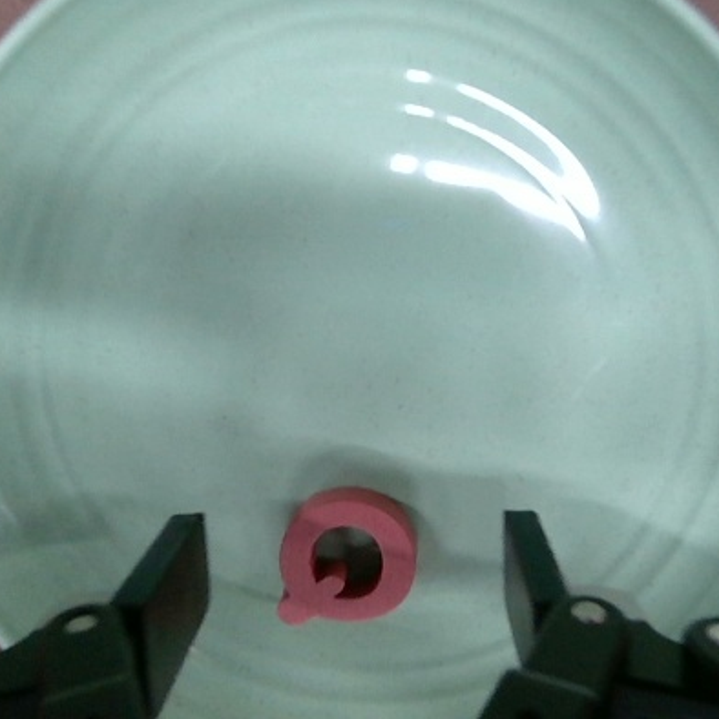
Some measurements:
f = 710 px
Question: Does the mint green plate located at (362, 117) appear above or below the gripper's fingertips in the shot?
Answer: In the shot, the mint green plate located at (362, 117) is above the gripper's fingertips.

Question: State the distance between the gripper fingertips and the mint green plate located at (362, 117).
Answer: The separation between the fingertips and the mint green plate located at (362, 117) measures 97mm.

